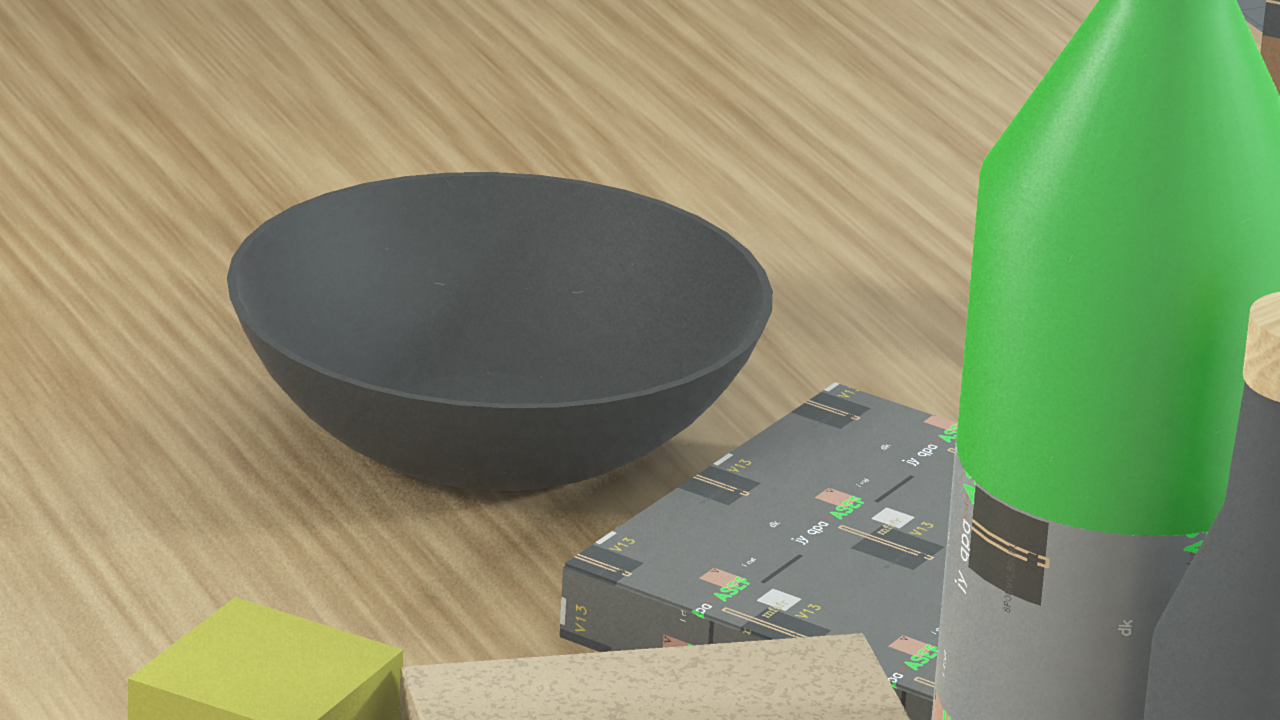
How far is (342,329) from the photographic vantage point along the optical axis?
1704 millimetres

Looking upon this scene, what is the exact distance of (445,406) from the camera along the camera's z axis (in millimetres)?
1581

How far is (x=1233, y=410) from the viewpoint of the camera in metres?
1.300

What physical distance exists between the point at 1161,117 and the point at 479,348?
485 mm

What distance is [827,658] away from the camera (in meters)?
1.451

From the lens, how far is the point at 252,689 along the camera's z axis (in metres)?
1.415

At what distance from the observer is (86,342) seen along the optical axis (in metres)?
1.727

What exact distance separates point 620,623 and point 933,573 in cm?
9.6

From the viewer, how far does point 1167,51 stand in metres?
1.277

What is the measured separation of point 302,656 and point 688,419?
230 millimetres

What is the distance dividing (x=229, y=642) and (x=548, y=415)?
0.180 m

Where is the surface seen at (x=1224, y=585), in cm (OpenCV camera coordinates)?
(14.4, 5.6, 127.0)

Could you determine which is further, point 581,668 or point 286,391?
point 286,391

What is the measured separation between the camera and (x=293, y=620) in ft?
4.760

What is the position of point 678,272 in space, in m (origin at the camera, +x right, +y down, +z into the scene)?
(0.013, -0.029, 1.711)

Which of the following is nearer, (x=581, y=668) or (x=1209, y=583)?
(x=1209, y=583)

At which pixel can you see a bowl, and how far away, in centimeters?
(498, 322), 172.7 centimeters

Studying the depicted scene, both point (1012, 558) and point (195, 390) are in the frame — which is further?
point (195, 390)
